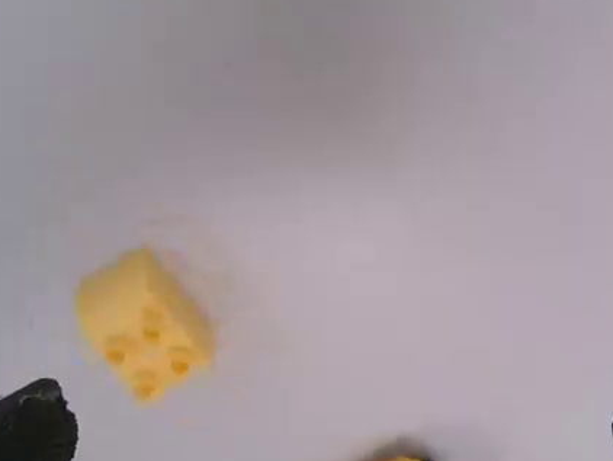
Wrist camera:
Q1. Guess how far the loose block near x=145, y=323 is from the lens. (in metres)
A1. 0.20 metres

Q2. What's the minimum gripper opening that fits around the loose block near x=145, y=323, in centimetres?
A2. 4 centimetres

